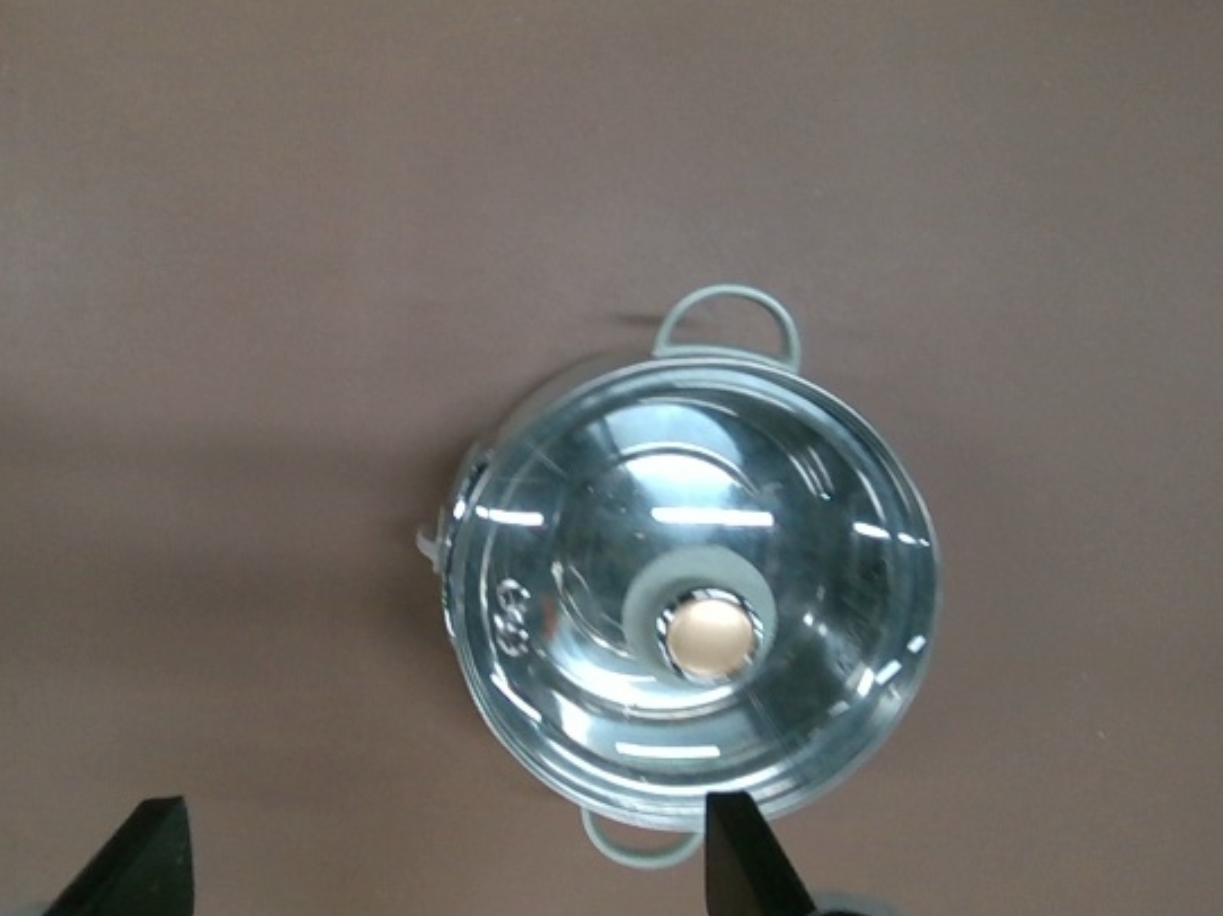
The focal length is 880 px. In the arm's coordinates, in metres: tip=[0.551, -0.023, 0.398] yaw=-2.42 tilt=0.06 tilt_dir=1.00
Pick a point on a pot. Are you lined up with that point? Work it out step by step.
Pot: pixel (684, 639)
Going straight down, the gripper lands at: (515, 524)
Gap right in the picture ≈ 0.078 m
Gap up in the picture ≈ -0.035 m
Picture right, in the arm's axes = (cos(yaw), sin(yaw)) = (cos(-2.42), sin(-2.42)) = (-0.751, -0.661)
Picture up, in the arm's axes = (-sin(yaw), cos(yaw)) = (0.661, -0.751)
Move = gap right × picture right + gap up × picture up = 0.078 × (-0.751, -0.661) + (-0.035) × (0.661, -0.751) = (-0.082, -0.025) m
New position = tip + move = (0.551, -0.023) + (-0.082, -0.025) = (0.469, -0.048) m
Distance to move = √((-0.082)² + (-0.025)²) = 0.086 m
Lined up (within 0.02 m)? 0.086 ≥ 0.02, so no
